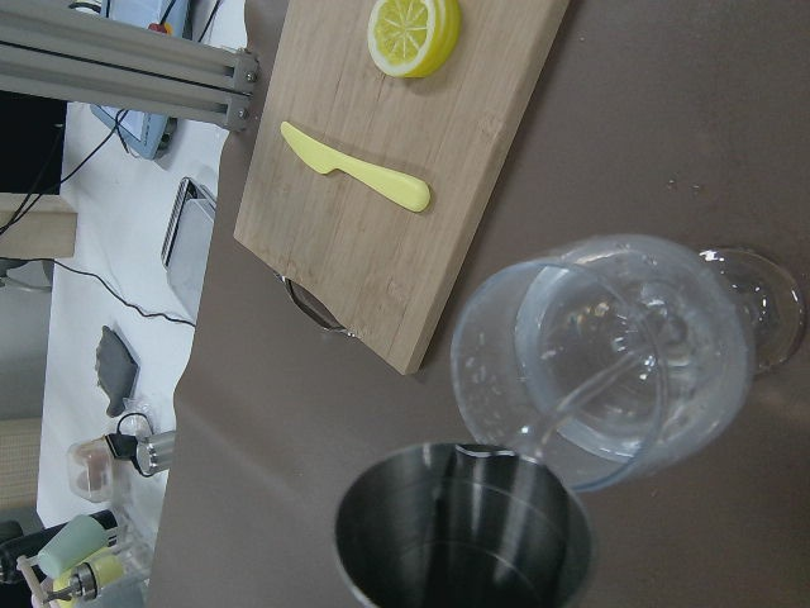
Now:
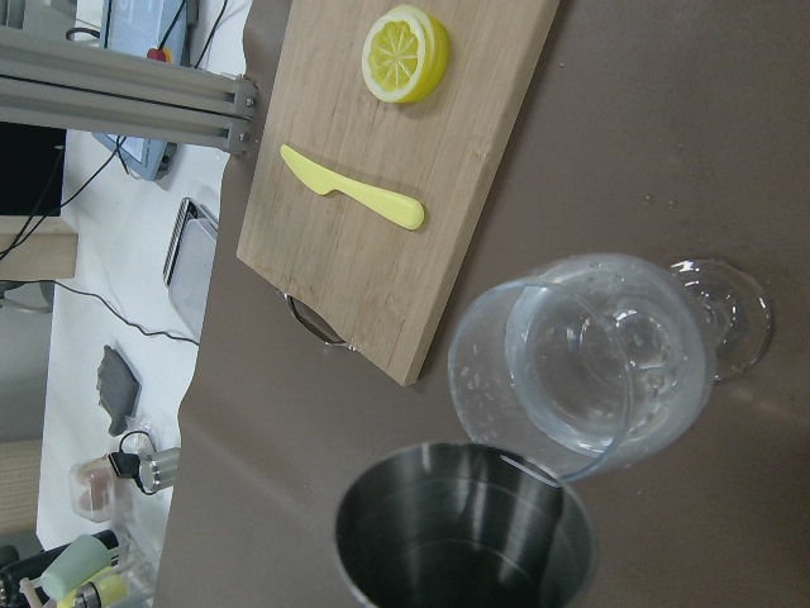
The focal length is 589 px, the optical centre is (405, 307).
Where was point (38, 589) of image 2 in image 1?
[35, 567]
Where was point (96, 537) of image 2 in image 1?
[94, 517]
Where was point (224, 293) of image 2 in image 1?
[222, 275]
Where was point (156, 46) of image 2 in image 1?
[157, 20]
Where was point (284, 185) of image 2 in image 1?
[284, 163]
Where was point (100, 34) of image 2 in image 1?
[101, 9]
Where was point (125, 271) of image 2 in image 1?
[124, 251]
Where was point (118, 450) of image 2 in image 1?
[115, 431]
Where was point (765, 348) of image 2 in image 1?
[793, 346]
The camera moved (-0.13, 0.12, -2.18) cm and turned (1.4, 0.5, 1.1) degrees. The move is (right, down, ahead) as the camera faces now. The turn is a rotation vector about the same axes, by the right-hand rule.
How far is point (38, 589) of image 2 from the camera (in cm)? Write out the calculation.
In image 1: (35, 567)
Lens distortion: small
With the camera's turn undone = (35, 567) rotated by (-1.4, -0.5, -1.1) degrees = (29, 593)
Parallax in x = 29 − 38 = -9 px, too small to triangulate
Depth by eye ≈ 93.9 cm
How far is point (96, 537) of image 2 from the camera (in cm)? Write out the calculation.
In image 1: (94, 517)
Lens distortion: small
With the camera's turn undone = (94, 517) rotated by (-1.4, -0.5, -1.1) degrees = (89, 540)
Parallax in x = 89 − 96 = -7 px, too small to triangulate
Depth by eye ≈ 102.3 cm
